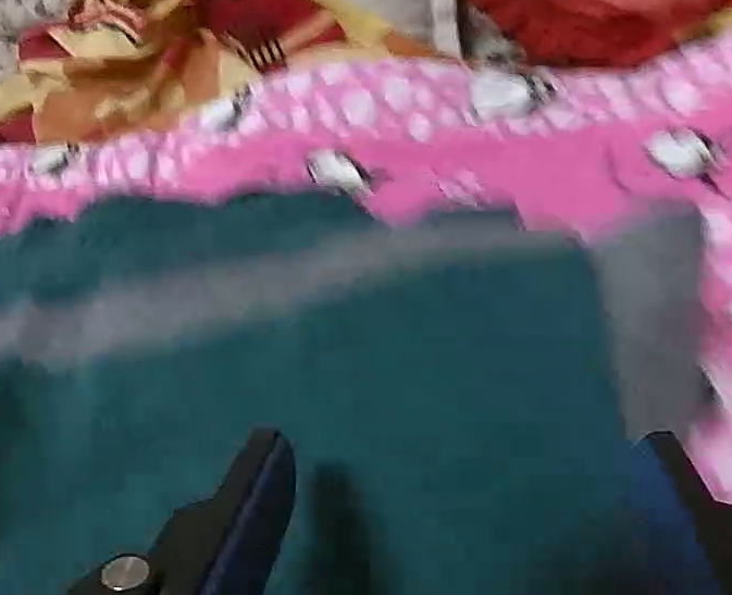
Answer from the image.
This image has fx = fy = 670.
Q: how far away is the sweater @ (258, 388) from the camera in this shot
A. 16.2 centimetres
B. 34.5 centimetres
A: A. 16.2 centimetres
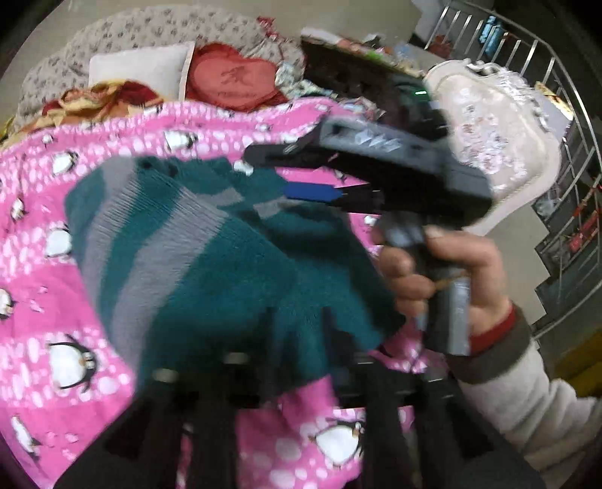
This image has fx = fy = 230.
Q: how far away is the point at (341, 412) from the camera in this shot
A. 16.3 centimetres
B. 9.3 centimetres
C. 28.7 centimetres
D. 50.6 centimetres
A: A. 16.3 centimetres
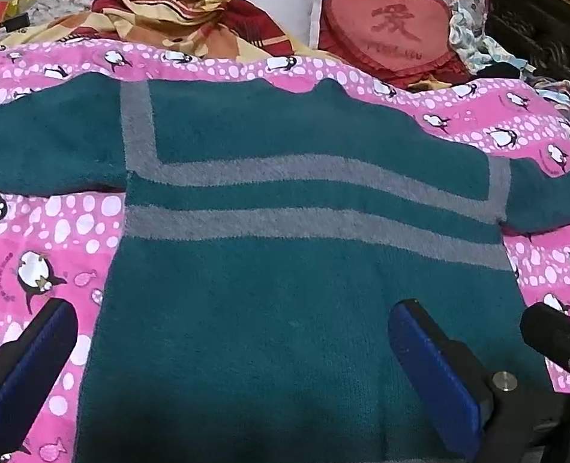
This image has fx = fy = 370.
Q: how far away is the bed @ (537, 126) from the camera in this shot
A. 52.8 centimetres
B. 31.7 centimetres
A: A. 52.8 centimetres
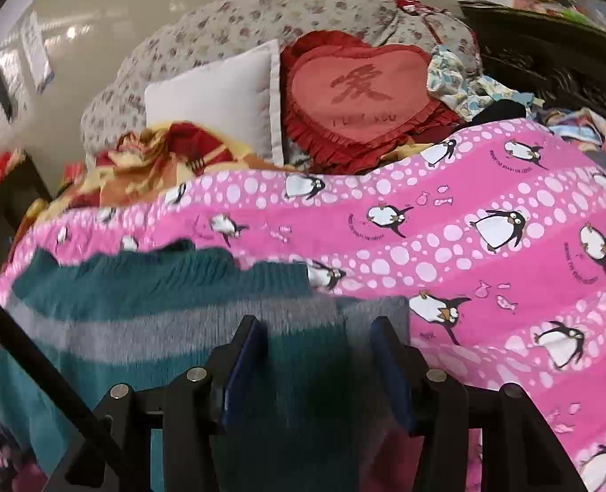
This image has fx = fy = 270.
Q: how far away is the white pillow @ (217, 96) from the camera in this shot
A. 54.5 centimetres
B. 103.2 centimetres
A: A. 54.5 centimetres
